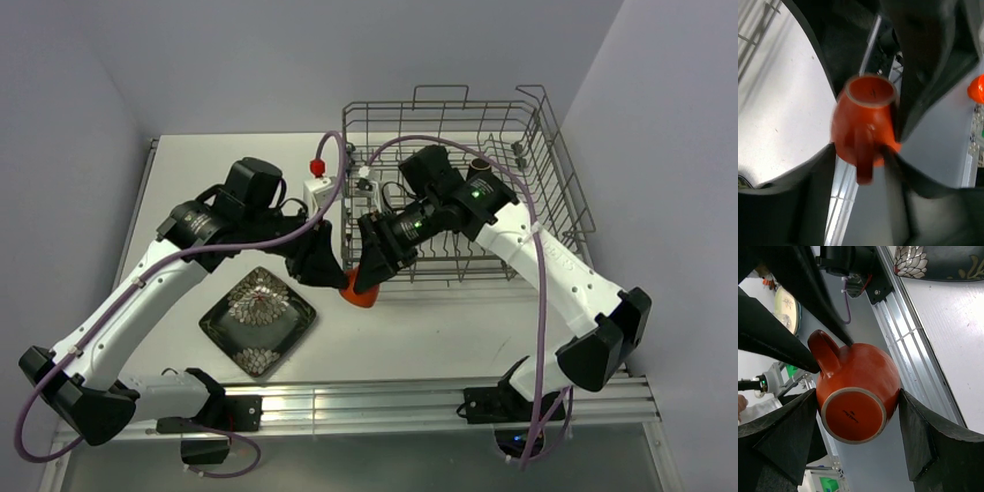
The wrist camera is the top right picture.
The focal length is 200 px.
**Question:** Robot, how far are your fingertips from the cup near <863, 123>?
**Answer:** roughly 23 millimeters

